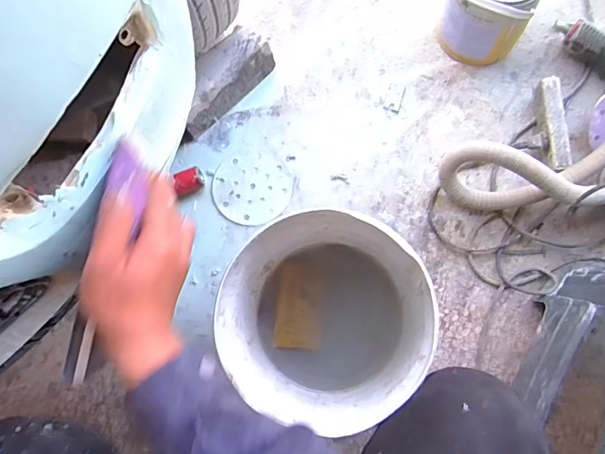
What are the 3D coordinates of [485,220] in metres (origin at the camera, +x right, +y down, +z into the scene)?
(0.333, -0.013, 0.746)

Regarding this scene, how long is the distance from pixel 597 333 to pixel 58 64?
2.755 feet

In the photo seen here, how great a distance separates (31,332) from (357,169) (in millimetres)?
545

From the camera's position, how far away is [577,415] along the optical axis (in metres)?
0.67

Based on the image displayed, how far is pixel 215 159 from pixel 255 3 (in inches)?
13.59

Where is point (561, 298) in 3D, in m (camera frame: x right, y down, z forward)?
(0.404, 0.112, 0.630)

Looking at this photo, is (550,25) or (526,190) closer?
(526,190)

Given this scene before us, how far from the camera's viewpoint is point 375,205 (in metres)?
0.77

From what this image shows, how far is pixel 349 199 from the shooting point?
77.6cm

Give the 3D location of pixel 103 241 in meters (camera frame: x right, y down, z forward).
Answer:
(-0.165, 0.012, 0.373)

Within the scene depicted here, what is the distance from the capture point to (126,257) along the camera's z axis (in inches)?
14.93

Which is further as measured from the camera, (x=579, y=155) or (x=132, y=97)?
(x=579, y=155)

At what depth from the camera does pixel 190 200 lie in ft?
2.63

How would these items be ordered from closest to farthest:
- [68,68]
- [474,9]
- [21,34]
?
1. [21,34]
2. [68,68]
3. [474,9]

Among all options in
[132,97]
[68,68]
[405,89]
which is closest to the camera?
[68,68]

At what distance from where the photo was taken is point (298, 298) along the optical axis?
681 millimetres

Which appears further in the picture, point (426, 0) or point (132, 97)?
point (426, 0)

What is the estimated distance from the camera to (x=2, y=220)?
37.4cm

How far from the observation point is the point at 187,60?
49.7 centimetres

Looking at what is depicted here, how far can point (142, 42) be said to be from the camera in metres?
0.42

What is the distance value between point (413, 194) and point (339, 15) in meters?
0.40

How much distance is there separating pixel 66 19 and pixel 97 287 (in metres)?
0.20

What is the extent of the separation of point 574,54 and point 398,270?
0.58 meters
